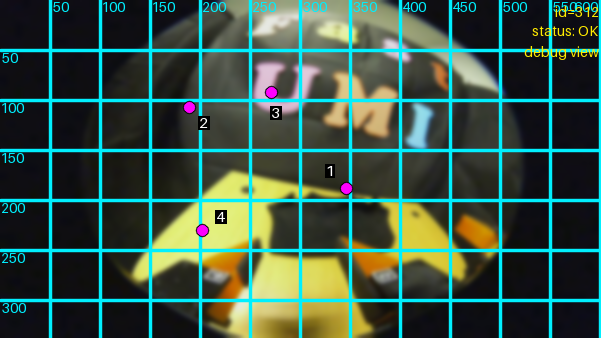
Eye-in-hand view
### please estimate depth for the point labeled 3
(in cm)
The depth of the point labeled 3 is 58.0 centimeters.

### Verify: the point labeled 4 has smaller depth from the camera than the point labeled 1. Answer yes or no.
yes

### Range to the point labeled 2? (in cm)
The camera's distance to the point labeled 2 comes out to 55.0 centimeters.

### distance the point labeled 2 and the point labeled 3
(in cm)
The 3D distance between the point labeled 2 and the point labeled 3 comes to 44.8 centimeters.

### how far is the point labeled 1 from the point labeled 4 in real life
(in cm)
The distance separating the point labeled 4 and the point labeled 1 is roughly 64.8 centimeters.

